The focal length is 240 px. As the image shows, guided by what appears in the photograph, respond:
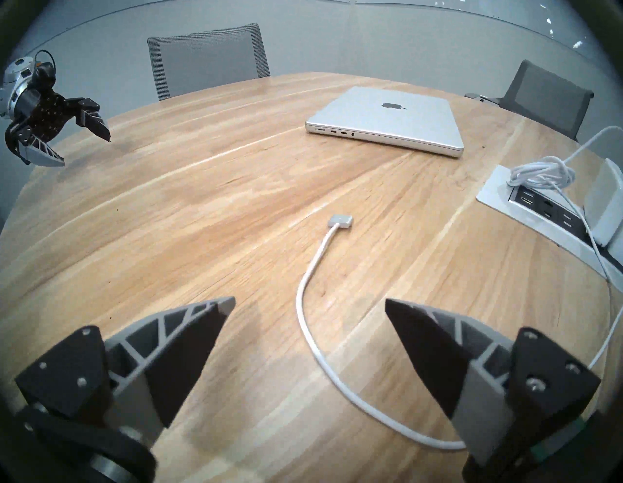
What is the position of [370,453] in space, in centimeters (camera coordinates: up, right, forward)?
(-9.5, 2.7, 8.7)

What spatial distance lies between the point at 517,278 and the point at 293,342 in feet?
0.55

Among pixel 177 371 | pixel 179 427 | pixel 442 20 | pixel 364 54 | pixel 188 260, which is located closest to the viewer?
pixel 177 371

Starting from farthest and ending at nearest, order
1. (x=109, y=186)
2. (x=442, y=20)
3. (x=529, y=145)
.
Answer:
(x=442, y=20) > (x=529, y=145) > (x=109, y=186)

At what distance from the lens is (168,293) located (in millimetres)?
149

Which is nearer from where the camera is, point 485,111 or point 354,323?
point 354,323

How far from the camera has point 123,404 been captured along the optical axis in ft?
0.15

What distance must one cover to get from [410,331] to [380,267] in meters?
0.08

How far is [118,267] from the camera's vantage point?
0.536 ft

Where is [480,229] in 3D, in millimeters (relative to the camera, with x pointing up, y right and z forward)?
(5, 150, 192)

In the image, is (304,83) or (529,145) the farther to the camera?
(304,83)

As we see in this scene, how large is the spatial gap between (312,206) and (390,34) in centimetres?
275.5

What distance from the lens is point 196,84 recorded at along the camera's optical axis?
840 millimetres

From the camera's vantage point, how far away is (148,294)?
0.482 ft

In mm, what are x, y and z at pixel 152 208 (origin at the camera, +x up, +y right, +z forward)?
(27, -153, 218)

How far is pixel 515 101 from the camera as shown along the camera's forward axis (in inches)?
38.96

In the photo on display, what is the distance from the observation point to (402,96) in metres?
0.47

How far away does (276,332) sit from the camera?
0.13 metres

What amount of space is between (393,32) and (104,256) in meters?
2.86

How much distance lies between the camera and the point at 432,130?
32.0 cm

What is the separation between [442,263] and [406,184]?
0.11 meters

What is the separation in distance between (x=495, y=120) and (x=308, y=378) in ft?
2.06

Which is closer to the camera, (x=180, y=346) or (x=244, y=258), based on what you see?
(x=180, y=346)
